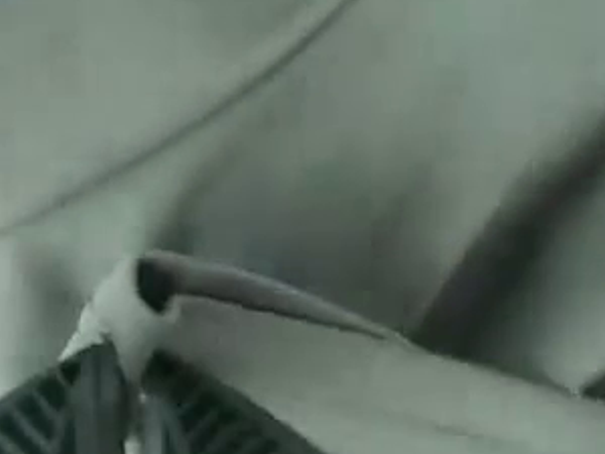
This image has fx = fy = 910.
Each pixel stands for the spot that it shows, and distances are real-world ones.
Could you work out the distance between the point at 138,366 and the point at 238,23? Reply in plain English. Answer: Straight-line distance, the point at 138,366 to the point at 238,23: 5.5 centimeters.
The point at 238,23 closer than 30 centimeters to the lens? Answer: yes
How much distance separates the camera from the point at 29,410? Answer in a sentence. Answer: The camera is separated from the point at 29,410 by 11.6 centimeters.
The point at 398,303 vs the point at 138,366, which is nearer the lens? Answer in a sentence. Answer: Out of the point at 398,303 and the point at 138,366, closest to the camera is the point at 138,366.
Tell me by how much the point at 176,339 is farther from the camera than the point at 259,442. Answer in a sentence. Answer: Seen from the camera, the point at 176,339 lies further off than the point at 259,442 by about 2.5 centimeters.
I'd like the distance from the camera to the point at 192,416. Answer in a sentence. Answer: The z-distance from the camera to the point at 192,416 is 12.2 centimeters.
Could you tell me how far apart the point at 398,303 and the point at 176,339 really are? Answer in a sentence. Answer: The actual distance between the point at 398,303 and the point at 176,339 is close to 4.2 centimeters.
